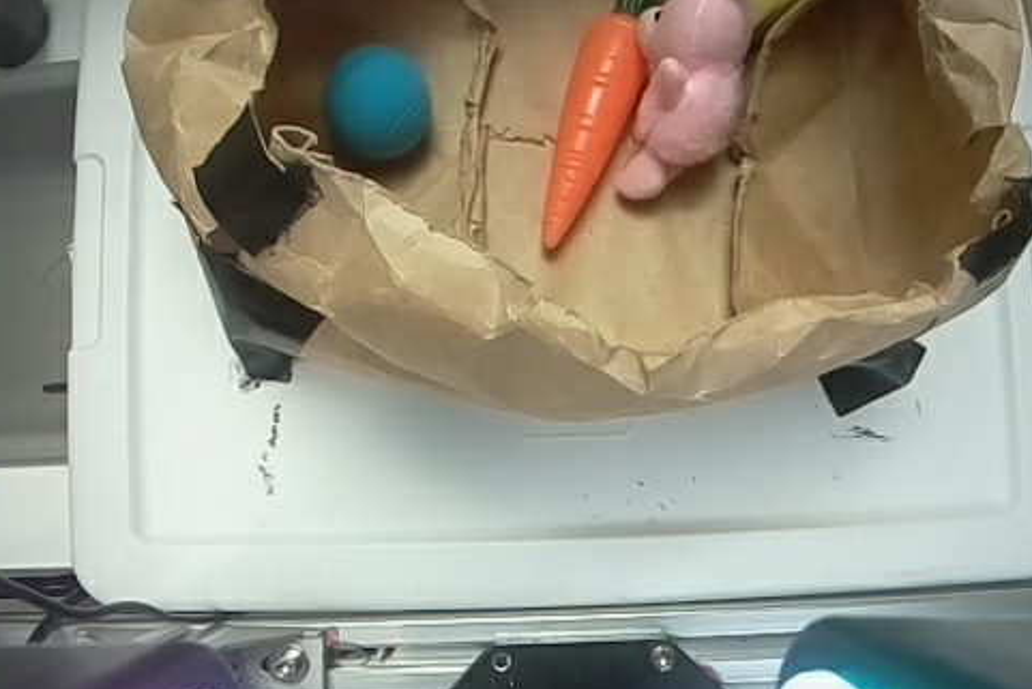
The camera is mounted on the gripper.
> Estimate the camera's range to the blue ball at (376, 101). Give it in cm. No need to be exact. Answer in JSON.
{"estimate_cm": 26}
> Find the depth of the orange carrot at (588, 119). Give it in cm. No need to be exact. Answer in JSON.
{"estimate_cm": 27}
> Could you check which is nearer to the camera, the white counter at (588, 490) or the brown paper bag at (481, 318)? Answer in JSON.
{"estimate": "brown paper bag"}
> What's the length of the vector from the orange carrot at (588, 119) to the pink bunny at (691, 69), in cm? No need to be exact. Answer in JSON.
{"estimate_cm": 4}
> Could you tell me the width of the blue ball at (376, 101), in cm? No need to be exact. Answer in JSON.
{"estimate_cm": 4}
